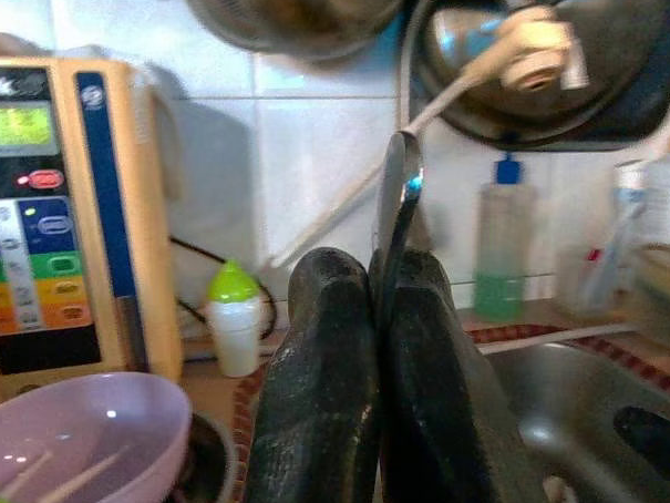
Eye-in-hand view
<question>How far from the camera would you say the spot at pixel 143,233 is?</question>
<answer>It's 336 mm away.</answer>
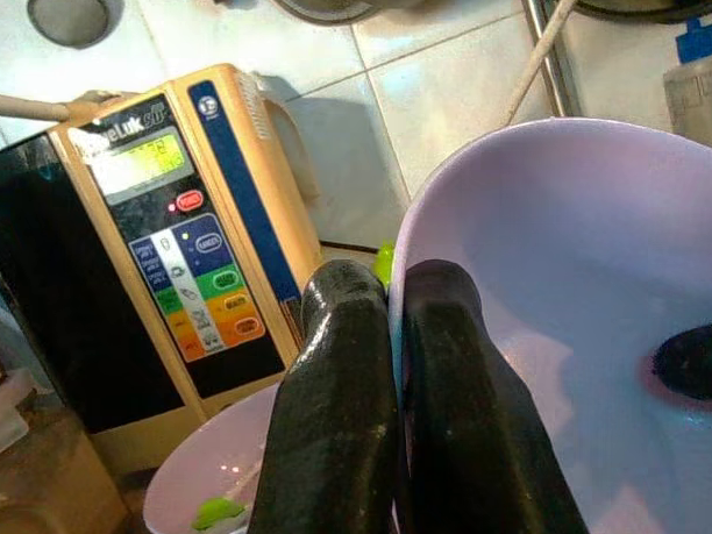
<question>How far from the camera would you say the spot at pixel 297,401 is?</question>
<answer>It's 63 mm away.</answer>
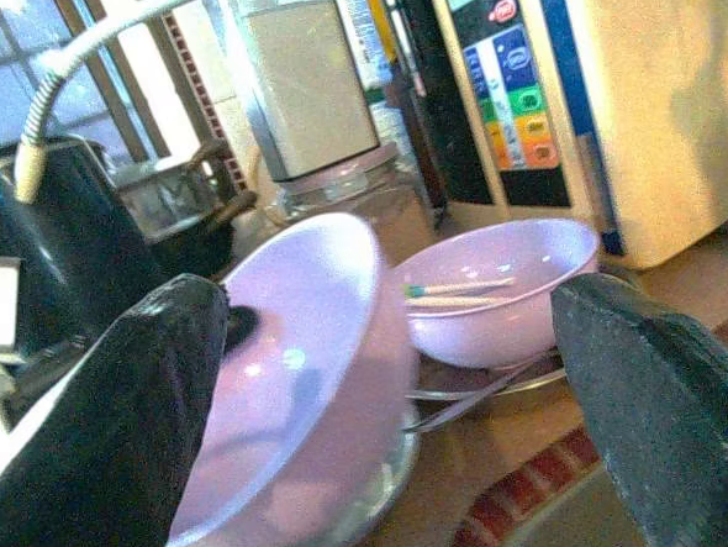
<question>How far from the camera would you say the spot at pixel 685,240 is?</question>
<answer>It's 336 mm away.</answer>
